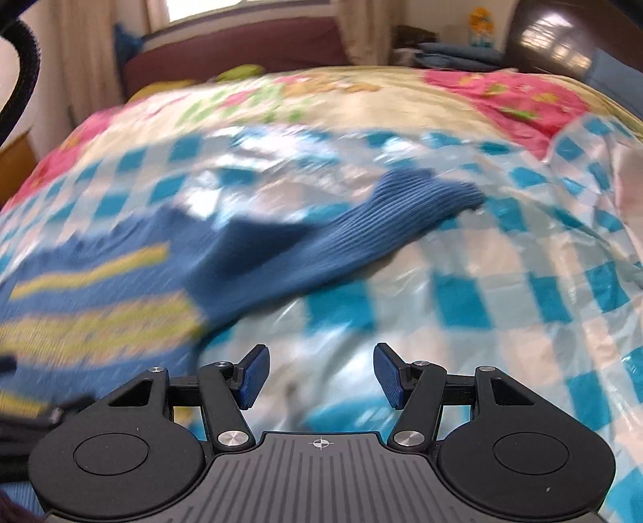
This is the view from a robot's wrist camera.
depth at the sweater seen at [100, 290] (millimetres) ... 252
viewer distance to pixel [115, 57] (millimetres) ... 1353
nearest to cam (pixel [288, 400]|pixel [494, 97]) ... pixel [288, 400]
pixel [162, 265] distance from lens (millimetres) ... 260
